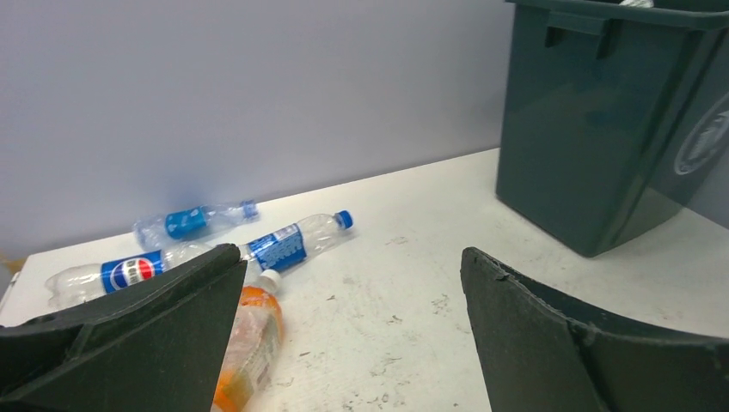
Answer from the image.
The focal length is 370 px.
excess range of pixel column 571, row 44 relative to pixel column 568, row 299:
365 millimeters
pixel column 520, row 93 depth estimate:
557 millimeters
pixel column 424, row 71 distance to camera:
700 millimeters
line length pixel column 460, row 292 to pixel column 456, row 322:
53 millimeters
which nearer pixel column 456, row 322 or pixel column 498, row 63:
pixel column 456, row 322
distance from pixel column 498, row 63 to pixel column 571, row 44:
307 millimeters
pixel column 460, row 292 z-depth:
527 millimeters
